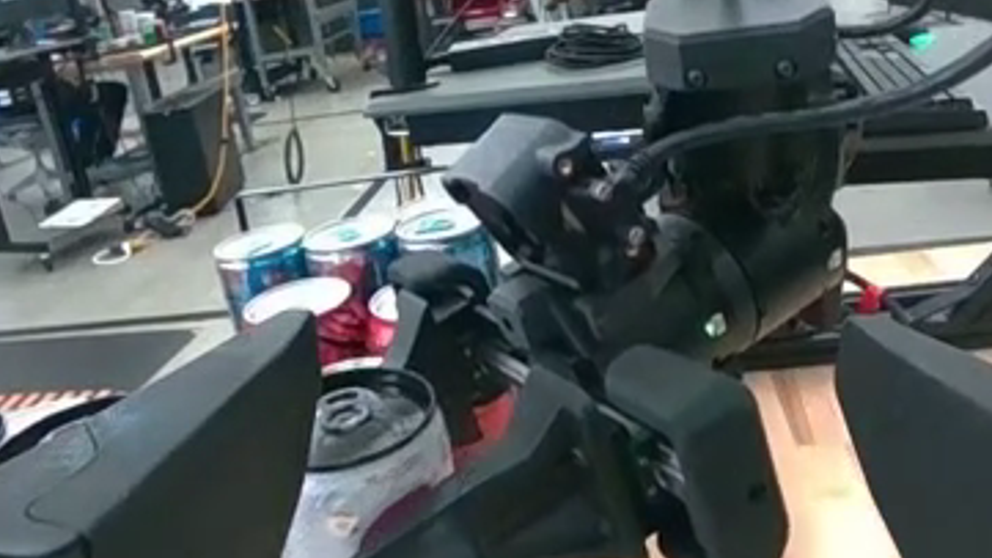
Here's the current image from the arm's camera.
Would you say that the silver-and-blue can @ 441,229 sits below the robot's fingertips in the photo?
No.
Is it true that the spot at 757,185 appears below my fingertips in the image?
No.
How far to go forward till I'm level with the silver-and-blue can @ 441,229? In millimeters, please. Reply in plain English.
The silver-and-blue can @ 441,229 lies ahead of the gripper tips, along the gripper axis, by 358 millimeters.
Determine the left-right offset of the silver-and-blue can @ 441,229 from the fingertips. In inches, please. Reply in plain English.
Lining my fingers up with the silver-and-blue can @ 441,229 takes a sideways move of 1.7 inches left.
